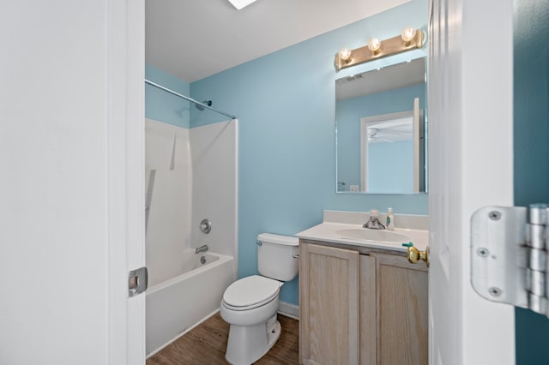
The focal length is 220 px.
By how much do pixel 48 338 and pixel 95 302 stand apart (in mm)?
85

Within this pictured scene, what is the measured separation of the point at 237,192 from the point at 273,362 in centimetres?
144

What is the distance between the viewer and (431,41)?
2.18 feet

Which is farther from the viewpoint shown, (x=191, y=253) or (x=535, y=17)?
(x=191, y=253)

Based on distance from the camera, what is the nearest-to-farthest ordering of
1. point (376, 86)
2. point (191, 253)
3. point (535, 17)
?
point (535, 17) → point (376, 86) → point (191, 253)

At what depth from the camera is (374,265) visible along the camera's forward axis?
3.87ft

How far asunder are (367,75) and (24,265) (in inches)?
78.9

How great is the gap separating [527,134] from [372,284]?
1.05m

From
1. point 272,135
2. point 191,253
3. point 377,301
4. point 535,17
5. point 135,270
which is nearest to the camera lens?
point 535,17

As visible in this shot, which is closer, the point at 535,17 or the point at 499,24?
the point at 499,24

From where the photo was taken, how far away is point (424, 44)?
1511 millimetres

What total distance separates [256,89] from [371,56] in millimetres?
1068

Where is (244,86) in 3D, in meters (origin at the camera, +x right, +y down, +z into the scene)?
(-0.32, -1.00, 2.29)

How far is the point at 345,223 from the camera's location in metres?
1.74

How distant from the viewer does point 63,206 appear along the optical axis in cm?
45

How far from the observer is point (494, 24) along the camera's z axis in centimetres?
23

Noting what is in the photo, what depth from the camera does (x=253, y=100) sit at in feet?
7.32

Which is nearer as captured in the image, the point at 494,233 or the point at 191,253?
the point at 494,233

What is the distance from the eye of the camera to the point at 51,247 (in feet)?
1.44

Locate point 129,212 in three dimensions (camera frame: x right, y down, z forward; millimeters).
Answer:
(-365, 75, 555)

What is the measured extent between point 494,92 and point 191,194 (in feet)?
8.91

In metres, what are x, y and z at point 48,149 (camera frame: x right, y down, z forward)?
(-0.45, -0.07, 0.44)

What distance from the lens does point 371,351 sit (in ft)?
3.88
